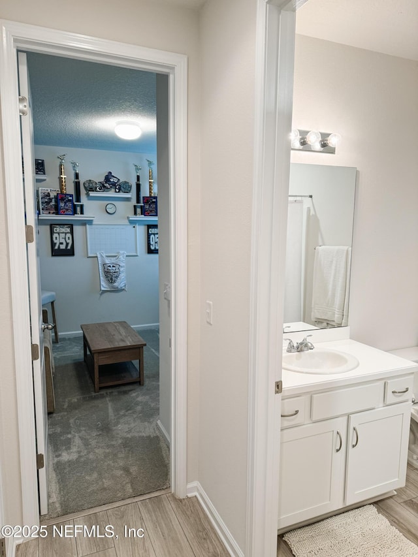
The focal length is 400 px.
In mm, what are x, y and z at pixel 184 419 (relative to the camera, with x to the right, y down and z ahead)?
(-135, 776, 2191)

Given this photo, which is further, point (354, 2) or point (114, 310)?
point (114, 310)

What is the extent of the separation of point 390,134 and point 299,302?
4.16 ft

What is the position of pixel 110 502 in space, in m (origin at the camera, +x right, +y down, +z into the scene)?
(-0.55, 1.25, 2.22)

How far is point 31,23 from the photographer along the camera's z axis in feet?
5.57

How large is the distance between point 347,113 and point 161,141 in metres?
1.19

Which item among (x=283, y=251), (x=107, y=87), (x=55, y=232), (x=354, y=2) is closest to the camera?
(x=283, y=251)

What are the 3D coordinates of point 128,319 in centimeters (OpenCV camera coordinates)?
(-123, 63, 607)

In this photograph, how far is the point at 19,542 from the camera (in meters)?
1.91

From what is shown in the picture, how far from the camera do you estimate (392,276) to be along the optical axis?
2.77 meters

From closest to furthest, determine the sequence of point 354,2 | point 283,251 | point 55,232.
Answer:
point 283,251 < point 354,2 < point 55,232

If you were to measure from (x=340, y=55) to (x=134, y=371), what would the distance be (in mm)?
3345

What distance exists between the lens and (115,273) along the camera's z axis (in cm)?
587

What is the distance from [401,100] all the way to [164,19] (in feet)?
5.38

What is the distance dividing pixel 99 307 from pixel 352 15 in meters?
4.81

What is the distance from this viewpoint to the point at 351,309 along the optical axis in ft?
8.66

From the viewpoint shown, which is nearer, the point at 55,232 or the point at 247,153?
the point at 247,153

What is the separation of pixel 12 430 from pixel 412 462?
240 cm

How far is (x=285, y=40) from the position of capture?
4.71ft

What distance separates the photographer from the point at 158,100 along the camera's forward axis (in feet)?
8.63

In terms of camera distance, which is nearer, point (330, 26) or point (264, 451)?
point (264, 451)

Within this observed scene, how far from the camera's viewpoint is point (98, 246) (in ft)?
18.9

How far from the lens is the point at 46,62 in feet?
8.45
